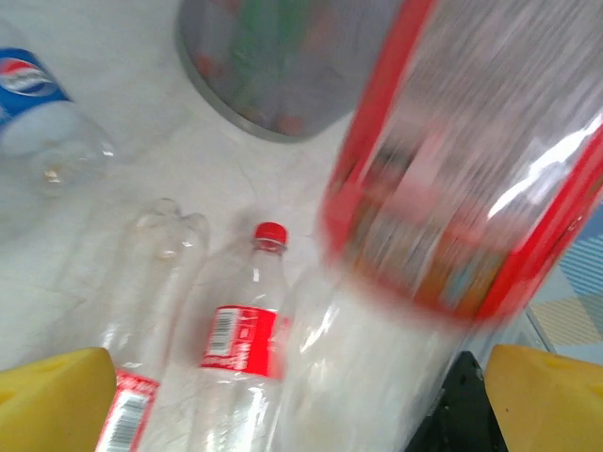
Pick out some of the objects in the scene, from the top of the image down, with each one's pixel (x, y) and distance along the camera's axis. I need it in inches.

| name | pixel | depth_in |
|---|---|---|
| gray trash bin | [279, 70] | 12.4 |
| clear plastic bottle | [41, 128] | 9.0 |
| clear plastic bottle | [161, 253] | 11.8 |
| clear plastic bottle | [239, 391] | 9.9 |

